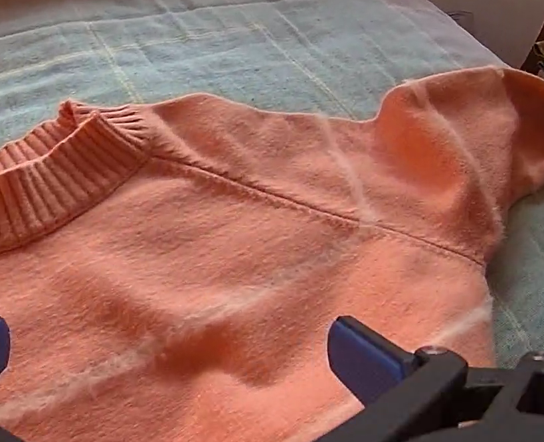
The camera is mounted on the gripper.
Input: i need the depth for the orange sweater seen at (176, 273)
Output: Depth: 25.4 cm.
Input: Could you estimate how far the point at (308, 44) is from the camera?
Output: Roughly 44.8 cm.
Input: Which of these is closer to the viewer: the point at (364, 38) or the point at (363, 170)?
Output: I'd say the point at (363, 170).
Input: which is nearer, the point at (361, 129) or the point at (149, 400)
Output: The point at (149, 400), I think.
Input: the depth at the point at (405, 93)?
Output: Somewhere near 35.4 cm.
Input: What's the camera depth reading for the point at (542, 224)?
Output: The camera is 37.0 cm from the point at (542, 224).
